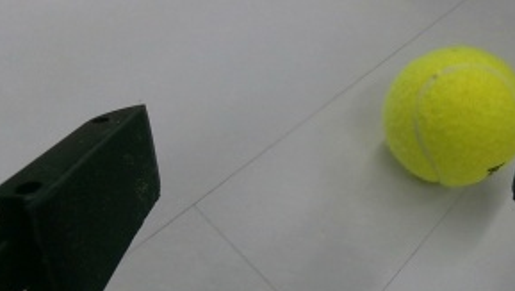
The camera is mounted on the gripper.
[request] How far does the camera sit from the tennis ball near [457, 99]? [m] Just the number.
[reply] 0.158
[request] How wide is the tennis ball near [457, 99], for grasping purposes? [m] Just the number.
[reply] 0.063
